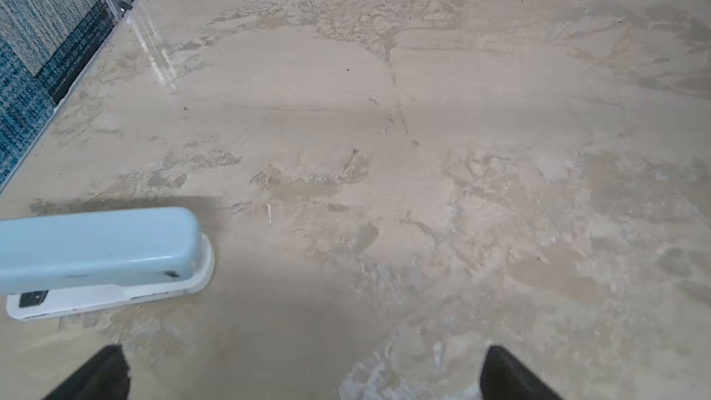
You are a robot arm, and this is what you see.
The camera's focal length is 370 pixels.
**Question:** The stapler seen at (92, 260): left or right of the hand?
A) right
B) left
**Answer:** B

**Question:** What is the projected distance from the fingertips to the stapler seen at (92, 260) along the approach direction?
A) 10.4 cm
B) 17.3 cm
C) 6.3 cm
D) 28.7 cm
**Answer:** C

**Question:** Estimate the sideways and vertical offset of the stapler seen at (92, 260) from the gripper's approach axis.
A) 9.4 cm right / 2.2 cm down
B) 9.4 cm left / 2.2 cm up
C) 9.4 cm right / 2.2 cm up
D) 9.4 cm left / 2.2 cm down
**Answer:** D

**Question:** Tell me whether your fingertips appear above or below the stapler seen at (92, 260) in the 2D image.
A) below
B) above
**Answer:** A

